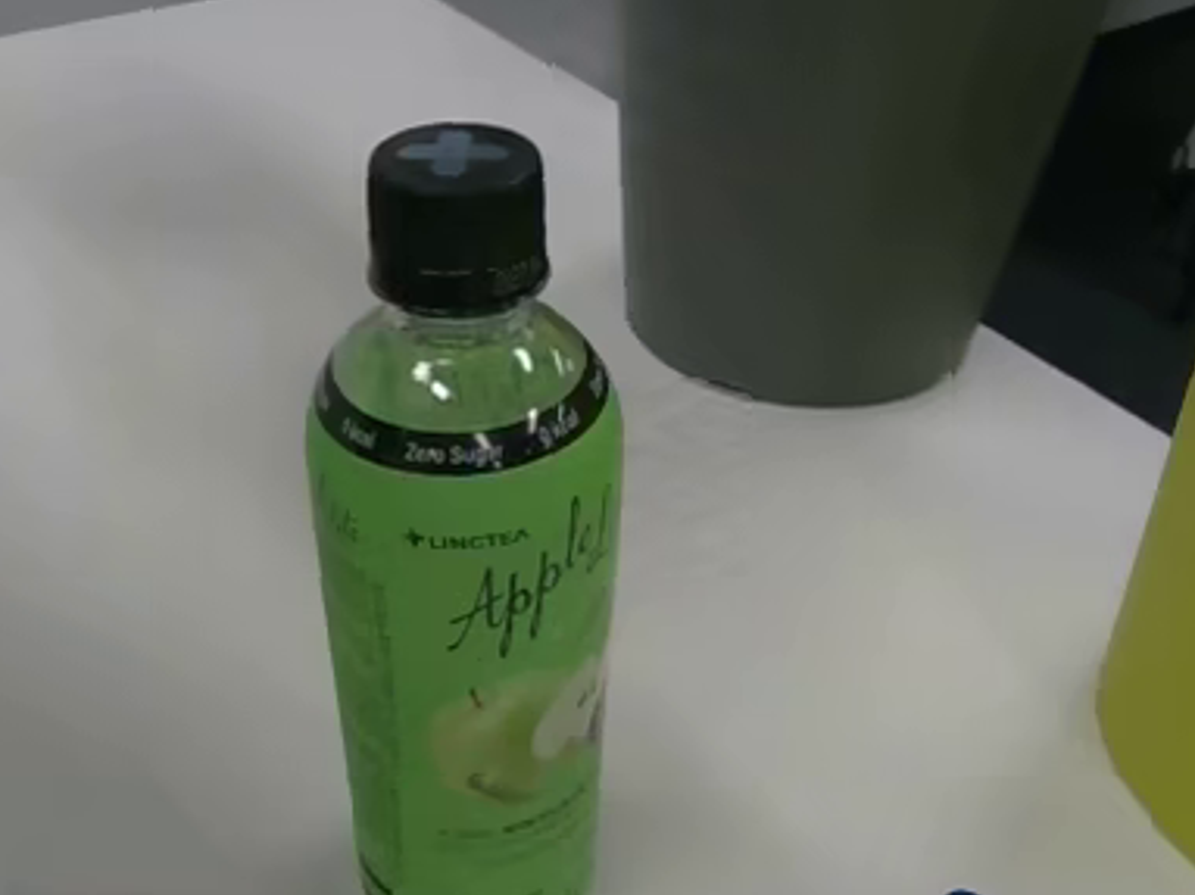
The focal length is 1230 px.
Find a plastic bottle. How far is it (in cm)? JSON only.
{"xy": [463, 469], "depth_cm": 21.6}
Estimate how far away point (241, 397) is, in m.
0.521
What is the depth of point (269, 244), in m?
0.623
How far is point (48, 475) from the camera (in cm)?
48.0
